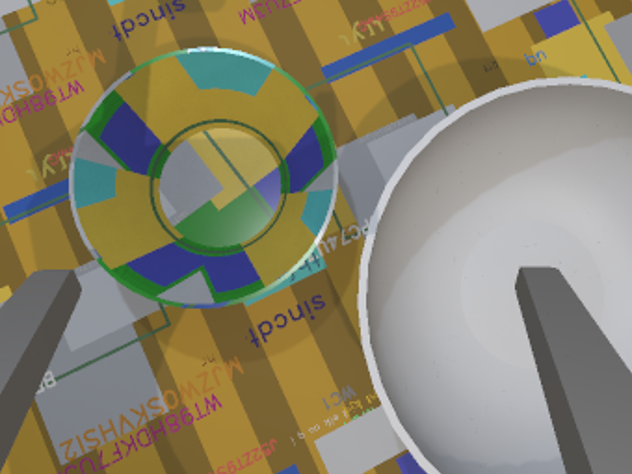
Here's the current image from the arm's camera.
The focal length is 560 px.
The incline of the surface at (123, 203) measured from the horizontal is 56 deg.
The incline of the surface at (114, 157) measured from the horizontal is 56 deg.
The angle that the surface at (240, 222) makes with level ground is 0 deg.
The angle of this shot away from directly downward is 4 deg.
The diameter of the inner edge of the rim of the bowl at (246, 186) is 10.1 cm.
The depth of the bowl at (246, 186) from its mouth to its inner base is 3.5 cm.
